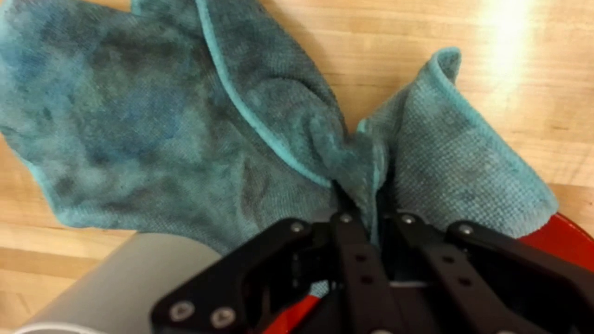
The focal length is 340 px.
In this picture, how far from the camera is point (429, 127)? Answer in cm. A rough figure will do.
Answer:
14
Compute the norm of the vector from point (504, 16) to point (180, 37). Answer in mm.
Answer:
177
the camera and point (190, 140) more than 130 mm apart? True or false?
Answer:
true
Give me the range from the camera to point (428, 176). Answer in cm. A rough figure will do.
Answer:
14
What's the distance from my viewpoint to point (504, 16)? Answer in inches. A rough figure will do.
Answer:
7
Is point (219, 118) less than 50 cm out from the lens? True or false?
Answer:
true
